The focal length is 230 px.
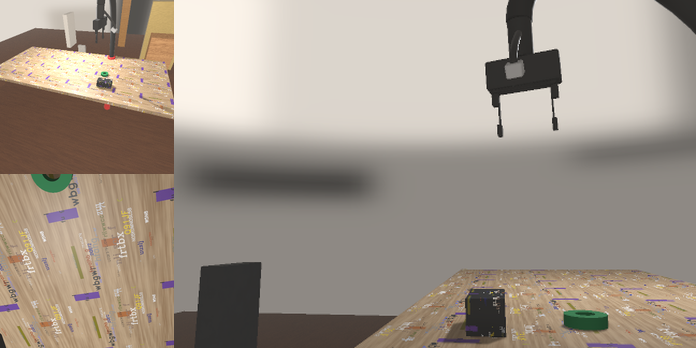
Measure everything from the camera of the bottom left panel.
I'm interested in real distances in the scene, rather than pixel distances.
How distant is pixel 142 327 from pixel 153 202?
33.3 centimetres

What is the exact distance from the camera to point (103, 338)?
62.7 cm

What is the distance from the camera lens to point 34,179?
392 millimetres

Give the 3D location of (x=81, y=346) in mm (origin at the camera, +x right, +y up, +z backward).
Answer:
(-15, -242, -649)

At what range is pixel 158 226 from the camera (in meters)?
0.44

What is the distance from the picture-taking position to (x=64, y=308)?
0.57 meters

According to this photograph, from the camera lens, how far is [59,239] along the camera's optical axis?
0.47 meters

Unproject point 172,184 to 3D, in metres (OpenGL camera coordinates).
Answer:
(0.150, 0.133, -0.401)

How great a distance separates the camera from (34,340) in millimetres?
647

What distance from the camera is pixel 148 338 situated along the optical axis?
61.8 cm

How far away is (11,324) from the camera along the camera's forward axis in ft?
2.02

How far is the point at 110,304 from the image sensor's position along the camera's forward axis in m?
0.56

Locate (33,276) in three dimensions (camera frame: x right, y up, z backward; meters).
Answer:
(-0.123, -0.036, -0.526)
